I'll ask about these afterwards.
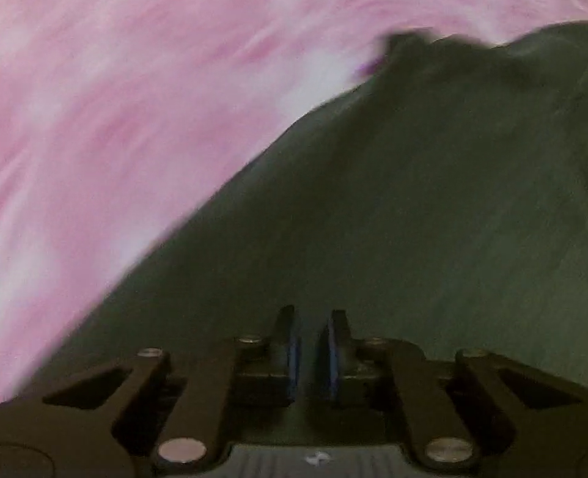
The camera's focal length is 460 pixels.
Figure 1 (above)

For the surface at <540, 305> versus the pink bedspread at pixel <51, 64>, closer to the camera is the surface at <540, 305>.
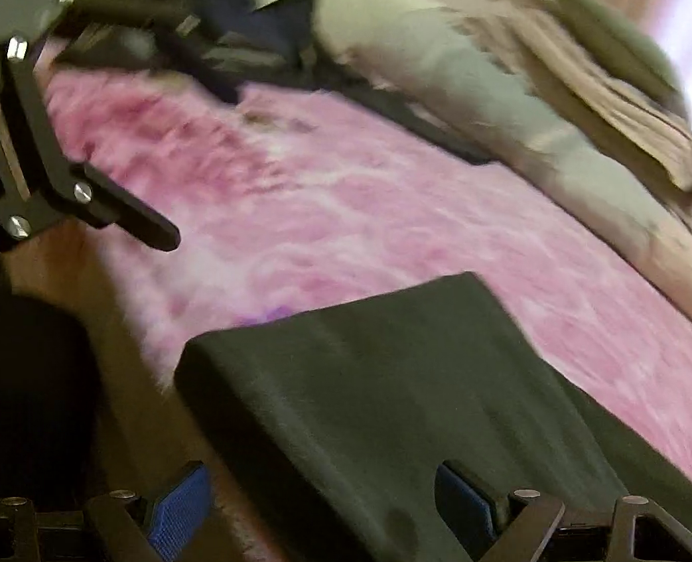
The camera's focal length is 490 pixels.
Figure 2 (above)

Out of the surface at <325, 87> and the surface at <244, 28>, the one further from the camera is the surface at <325, 87>.
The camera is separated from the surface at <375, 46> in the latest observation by 112.2 cm.
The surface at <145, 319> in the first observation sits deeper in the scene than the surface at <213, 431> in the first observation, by 7.0 cm.
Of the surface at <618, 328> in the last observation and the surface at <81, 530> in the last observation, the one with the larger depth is the surface at <618, 328> in the last observation.
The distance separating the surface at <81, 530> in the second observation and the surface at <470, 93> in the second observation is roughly 102.0 cm.
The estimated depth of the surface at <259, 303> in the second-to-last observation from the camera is 14.7 cm.
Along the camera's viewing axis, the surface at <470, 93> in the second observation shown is 94.7 cm out.
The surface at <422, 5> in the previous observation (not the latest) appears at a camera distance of 29.8 cm.
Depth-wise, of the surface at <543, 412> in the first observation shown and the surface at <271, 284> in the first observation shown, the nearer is the surface at <543, 412> in the first observation shown.
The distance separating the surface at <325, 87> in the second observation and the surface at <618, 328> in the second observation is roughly 55.4 cm.
